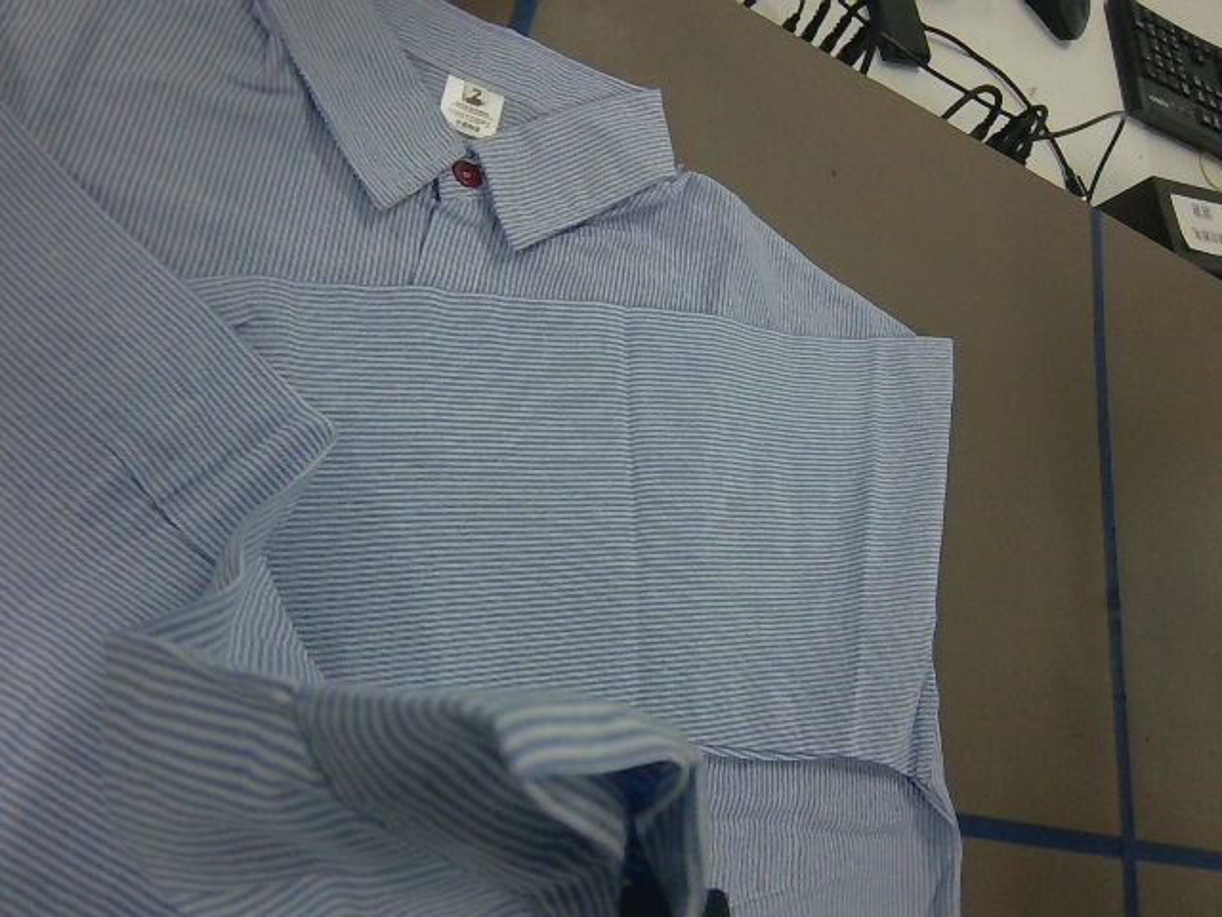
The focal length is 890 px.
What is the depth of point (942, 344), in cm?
53.2
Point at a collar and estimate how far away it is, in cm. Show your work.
Location: (592, 148)
Edge pixels: (299, 71), (662, 178)
Size in pixels = √((662 − 299)² + (178 − 71)²) = 378 px
Actual size ≈ 18.3 cm
Depth = focal length × actual size ÷ size in pixels = 890 × 18.3 ÷ 378 = 43.1 cm
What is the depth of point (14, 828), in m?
0.246
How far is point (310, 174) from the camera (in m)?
0.382
